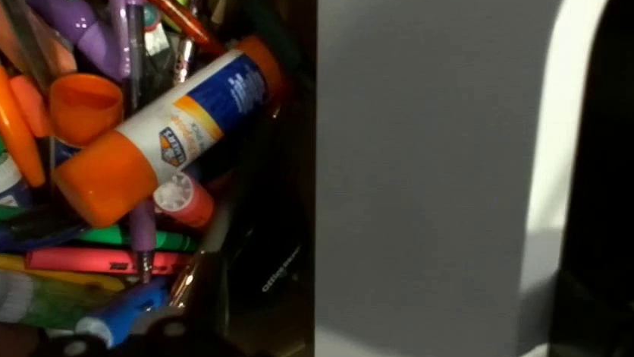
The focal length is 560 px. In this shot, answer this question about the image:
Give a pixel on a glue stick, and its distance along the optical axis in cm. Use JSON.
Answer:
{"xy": [161, 131], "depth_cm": 19.8}

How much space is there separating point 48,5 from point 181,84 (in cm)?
6.0

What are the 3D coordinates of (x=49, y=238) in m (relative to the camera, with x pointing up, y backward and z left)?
(-0.023, -0.202, 0.101)

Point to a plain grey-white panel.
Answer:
(427, 158)

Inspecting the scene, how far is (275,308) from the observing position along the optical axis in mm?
274

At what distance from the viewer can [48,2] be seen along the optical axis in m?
0.210

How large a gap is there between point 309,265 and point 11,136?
0.487 ft

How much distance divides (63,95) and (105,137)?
0.032 metres

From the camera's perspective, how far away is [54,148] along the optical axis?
214 millimetres

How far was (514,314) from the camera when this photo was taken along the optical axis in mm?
141

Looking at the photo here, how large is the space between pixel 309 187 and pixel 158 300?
8.6 centimetres

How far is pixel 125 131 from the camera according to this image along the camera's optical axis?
194 mm

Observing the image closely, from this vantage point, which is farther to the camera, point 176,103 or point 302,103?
point 302,103

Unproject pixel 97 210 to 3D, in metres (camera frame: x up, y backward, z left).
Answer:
(-0.011, -0.186, 0.076)

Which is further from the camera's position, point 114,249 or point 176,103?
point 114,249

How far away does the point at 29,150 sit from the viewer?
8.62 inches

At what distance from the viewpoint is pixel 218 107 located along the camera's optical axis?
0.213 metres

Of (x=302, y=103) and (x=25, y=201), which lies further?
(x=302, y=103)

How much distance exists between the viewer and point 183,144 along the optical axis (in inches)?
7.98
